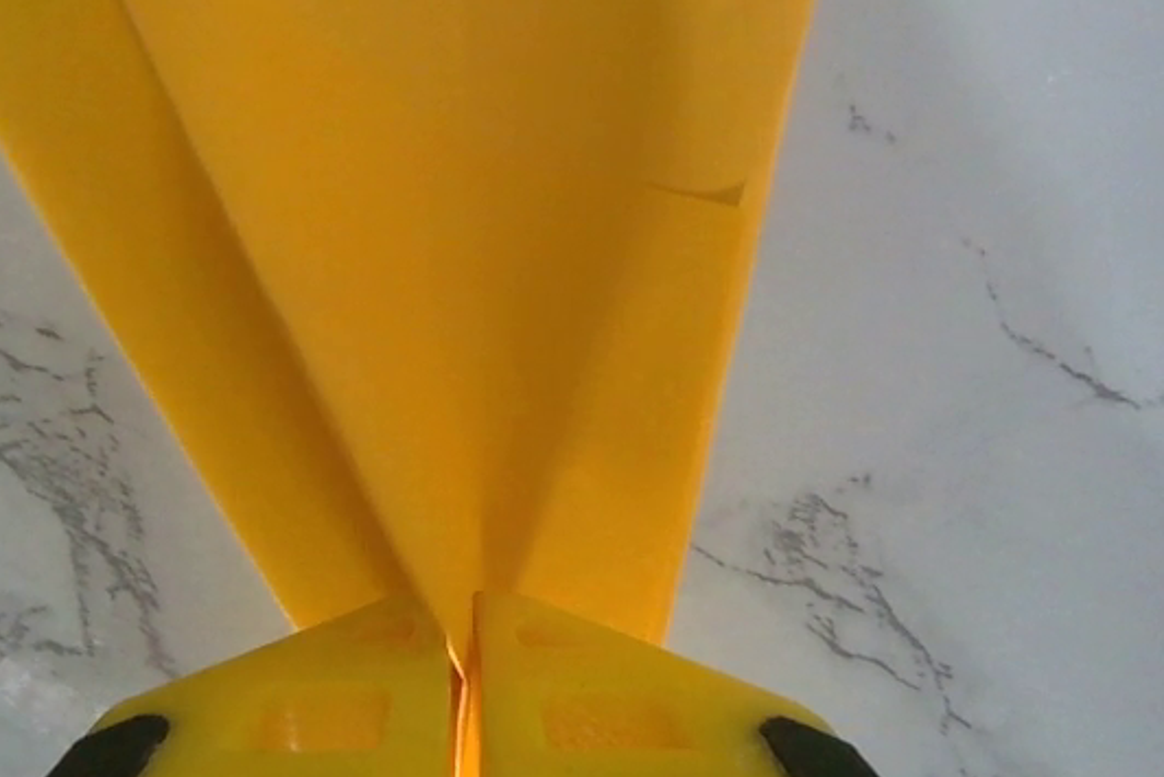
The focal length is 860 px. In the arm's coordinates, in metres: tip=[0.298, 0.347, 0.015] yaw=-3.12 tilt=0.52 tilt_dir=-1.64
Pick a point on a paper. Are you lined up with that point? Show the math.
Paper: at (484, 95)
Spot straight below the gripper: (467, 625)
Error right in the picture ≈ 0.001 m
Error up in the picture ≈ 0.060 m
Picture right, in the arm's axes = (cos(yaw), sin(yaw)) = (cos(-3.12), sin(-3.12)) = (-1.000, -0.022)
Picture up, in the arm's axes = (-sin(yaw), cos(yaw)) = (0.022, -1.000)
Move = error right · picture right + error up · picture up = 0.001 · (-1.000, -0.022) + 0.060 · (0.022, -1.000) = (0.000, -0.060) m
New position = tip + move = (0.298, 0.347) + (0.000, -0.060) = (0.298, 0.287) m
Distance to move = √(0.000² + (-0.060)²) = 0.060 m
Lined up (within 0.02 m)? 0.060 ≥ 0.02, so no
